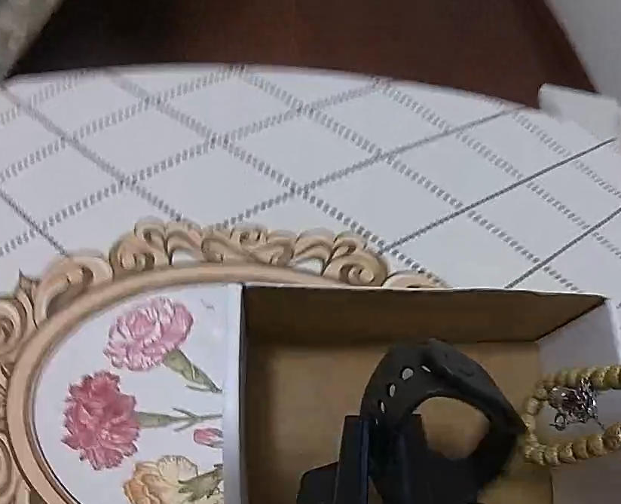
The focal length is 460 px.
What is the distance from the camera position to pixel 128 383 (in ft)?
0.711

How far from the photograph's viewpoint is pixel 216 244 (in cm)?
25.6

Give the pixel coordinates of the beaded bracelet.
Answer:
[603,380]

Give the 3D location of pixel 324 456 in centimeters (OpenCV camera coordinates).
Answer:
(0.5, 9.9, 21.0)

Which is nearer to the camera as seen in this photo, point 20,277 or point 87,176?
point 20,277

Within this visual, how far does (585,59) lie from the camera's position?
3.276ft

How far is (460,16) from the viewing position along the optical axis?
1146 millimetres

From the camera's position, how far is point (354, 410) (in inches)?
8.72

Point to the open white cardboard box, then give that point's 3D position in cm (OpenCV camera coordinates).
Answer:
[588, 338], at (14.1, 4.2, 20.2)

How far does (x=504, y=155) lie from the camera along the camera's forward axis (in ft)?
1.032

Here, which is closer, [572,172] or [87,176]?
[87,176]

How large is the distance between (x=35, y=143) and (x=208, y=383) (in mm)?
206

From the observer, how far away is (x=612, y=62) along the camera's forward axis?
35.17 inches

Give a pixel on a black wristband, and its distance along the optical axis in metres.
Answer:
[445,380], 0.125 metres

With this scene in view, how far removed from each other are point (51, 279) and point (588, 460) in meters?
0.307

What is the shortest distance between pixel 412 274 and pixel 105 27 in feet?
3.473

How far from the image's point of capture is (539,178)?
311 mm

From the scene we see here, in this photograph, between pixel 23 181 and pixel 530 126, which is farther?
pixel 530 126

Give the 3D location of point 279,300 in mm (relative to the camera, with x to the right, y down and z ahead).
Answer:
(-13, 19, 184)

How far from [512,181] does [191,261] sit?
22.2 centimetres
